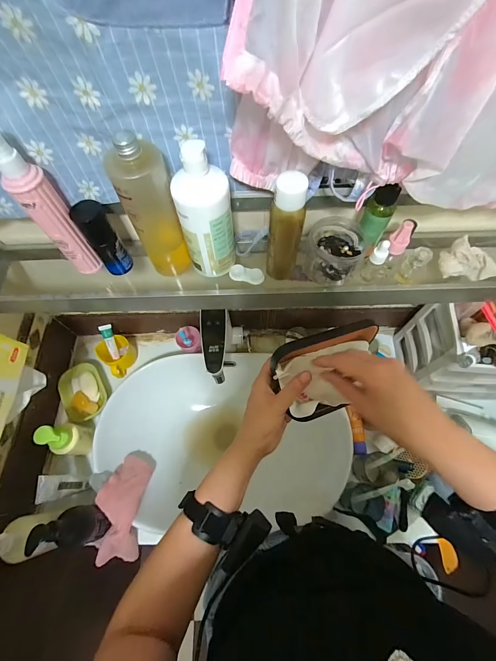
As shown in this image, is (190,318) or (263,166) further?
(190,318)

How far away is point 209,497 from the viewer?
35.7cm

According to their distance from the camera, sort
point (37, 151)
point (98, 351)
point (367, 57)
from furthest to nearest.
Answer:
point (98, 351)
point (37, 151)
point (367, 57)

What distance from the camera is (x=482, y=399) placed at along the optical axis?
78.0cm

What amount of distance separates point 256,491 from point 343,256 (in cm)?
53.1

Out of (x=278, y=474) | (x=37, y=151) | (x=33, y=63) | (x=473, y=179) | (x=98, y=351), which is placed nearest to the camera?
(x=33, y=63)

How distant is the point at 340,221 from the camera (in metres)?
0.425

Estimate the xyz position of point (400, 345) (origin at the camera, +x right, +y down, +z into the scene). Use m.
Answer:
(0.418, 0.040, 0.804)

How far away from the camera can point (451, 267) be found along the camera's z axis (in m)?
0.444

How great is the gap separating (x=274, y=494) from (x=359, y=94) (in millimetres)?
689

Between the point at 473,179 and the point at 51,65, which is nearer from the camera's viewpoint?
the point at 51,65

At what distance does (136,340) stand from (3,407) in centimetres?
40.3

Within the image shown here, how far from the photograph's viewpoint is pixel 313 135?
0.882 feet

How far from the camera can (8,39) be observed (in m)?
0.251

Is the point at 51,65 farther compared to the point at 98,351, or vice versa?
the point at 98,351

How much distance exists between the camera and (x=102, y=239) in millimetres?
409

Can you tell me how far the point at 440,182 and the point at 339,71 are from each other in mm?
163

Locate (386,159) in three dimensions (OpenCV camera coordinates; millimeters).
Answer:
(146, -180, 308)

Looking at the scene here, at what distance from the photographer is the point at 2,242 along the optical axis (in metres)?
0.499

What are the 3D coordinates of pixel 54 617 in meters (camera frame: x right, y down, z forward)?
(-0.365, 0.542, 0.552)

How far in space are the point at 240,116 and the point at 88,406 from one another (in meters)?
0.714

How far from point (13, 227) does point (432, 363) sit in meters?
0.856

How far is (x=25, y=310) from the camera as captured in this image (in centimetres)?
64.7
